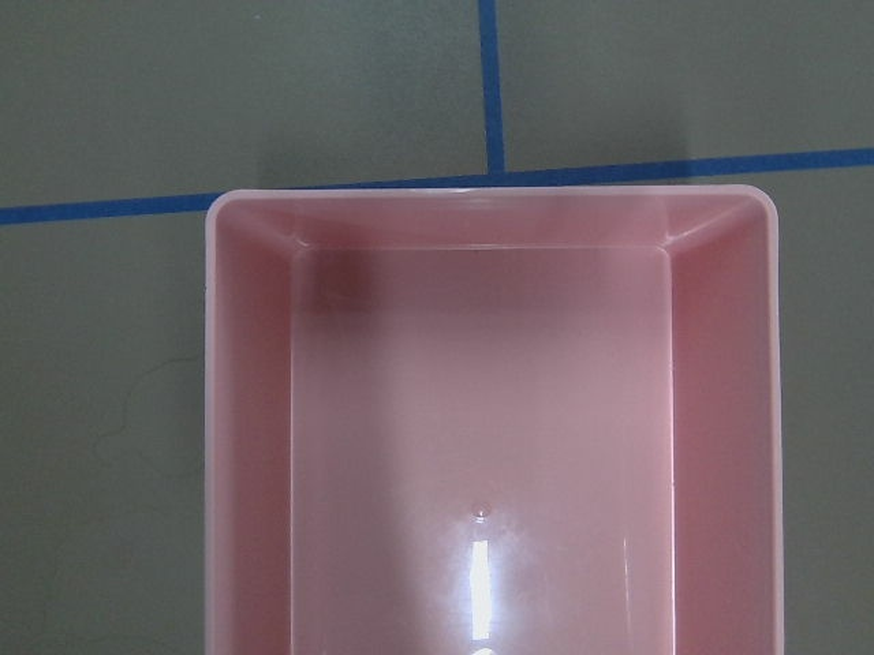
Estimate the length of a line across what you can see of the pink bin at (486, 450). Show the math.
Actual size ~ 24.8 cm
Edges: (206, 420), (780, 420)
Size in the image = 780 - 206 = 574 px
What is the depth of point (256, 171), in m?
0.38
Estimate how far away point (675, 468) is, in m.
0.37
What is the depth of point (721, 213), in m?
0.30
